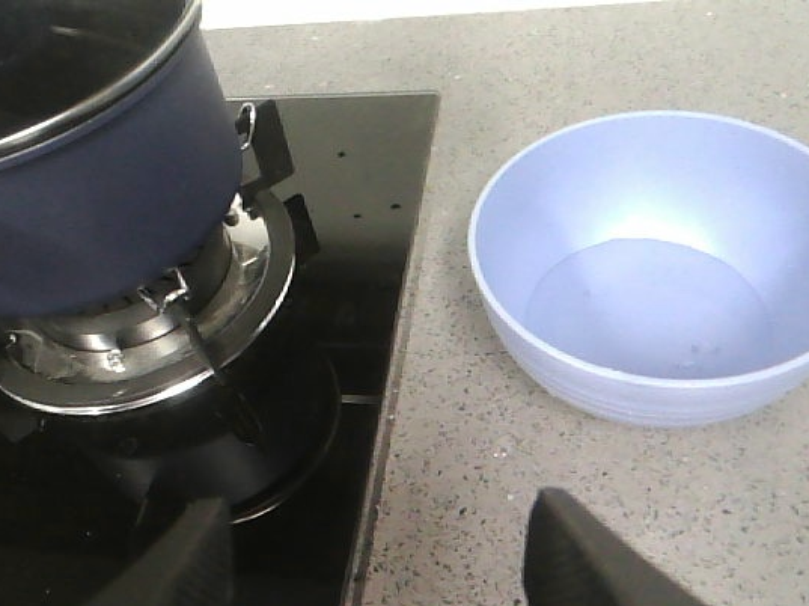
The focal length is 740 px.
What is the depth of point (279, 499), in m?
0.316
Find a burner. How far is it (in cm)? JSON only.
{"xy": [122, 355], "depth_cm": 36.9}
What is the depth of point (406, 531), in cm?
30.5
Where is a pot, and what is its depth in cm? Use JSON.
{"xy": [68, 146], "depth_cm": 25.8}
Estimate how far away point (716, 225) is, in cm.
33.6
